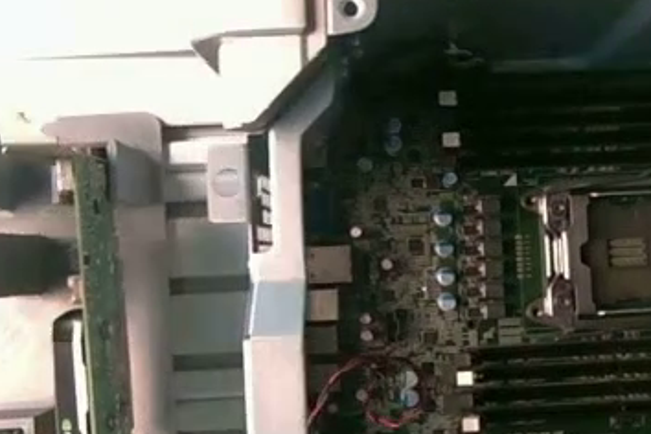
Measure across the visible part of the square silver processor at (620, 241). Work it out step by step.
Real span ≈ 7.3 cm
Endpoints: (617, 178), (624, 325)
Span in the image = √((624 - 617)² + (325 - 178)²) = 147 px
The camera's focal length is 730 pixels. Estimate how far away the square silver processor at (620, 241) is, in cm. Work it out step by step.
Depth = focal length · real span / span in the image = 730 · 7.3 / 147 = 36.3 cm
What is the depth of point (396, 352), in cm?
36.0
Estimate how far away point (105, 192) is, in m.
0.33
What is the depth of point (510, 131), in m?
0.36
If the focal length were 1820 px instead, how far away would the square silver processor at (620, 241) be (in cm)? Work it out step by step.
Depth = focal length · real span / span in the image = 1820 · 7.3 / 147 = 90.4 cm
